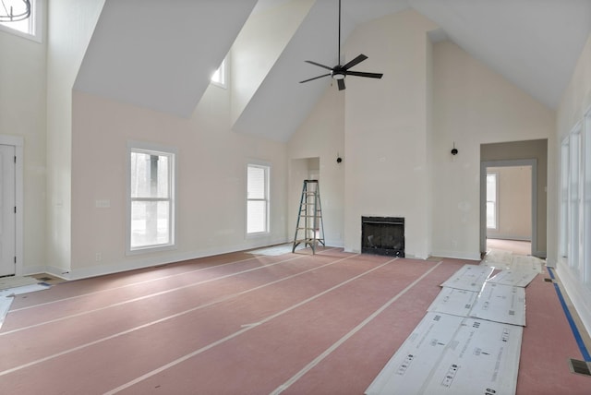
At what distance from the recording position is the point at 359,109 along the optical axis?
7.70 m

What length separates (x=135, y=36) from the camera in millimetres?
4922

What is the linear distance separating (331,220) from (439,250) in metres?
2.73

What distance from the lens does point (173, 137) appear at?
643 centimetres

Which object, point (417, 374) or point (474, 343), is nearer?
point (417, 374)

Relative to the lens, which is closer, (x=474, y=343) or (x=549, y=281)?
(x=474, y=343)

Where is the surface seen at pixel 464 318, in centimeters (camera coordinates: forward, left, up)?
(345, -177, -127)

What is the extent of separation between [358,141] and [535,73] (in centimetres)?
347

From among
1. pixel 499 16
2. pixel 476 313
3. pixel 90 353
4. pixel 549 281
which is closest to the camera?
pixel 90 353

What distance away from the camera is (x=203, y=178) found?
7.03m

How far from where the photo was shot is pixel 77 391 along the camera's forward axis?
2.15 meters

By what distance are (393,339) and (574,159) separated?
3614 mm

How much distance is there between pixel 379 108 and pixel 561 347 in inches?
223

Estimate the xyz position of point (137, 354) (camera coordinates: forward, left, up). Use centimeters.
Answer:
(266, 128, -127)

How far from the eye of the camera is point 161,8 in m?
4.82

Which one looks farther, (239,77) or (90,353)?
(239,77)

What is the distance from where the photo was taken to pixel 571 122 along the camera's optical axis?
434cm

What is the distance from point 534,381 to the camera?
2303 mm

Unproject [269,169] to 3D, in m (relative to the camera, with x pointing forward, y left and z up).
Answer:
(8.85, 0.71, 0.76)

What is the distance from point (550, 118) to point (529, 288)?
3.56 metres

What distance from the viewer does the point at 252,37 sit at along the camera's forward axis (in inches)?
291

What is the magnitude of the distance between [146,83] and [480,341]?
5.92 m

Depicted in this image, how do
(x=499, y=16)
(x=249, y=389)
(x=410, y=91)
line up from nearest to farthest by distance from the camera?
(x=249, y=389) → (x=499, y=16) → (x=410, y=91)
